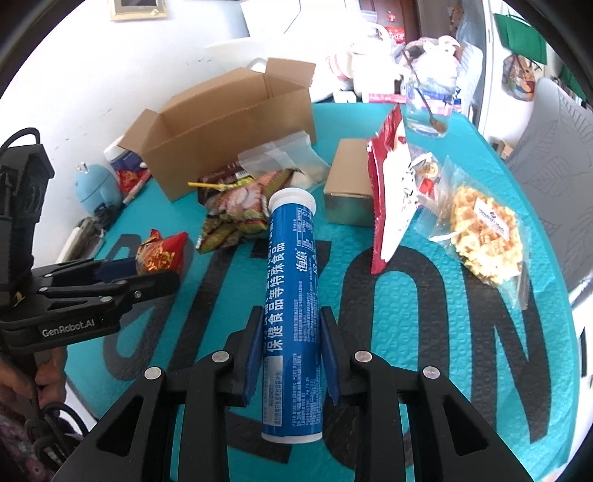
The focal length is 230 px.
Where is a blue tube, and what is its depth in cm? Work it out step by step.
Pixel: (292, 307)
Endpoints: (264, 316), (319, 316)
Span in the image = 319 − 264 = 55 px
Physical span ≈ 2.7 cm
Distance from the camera = focal length × physical span / span in the image = 230 × 2.7 / 55 = 11.3 cm
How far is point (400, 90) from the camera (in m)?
0.376
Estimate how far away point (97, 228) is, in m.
0.299
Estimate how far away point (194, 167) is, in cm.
26.6
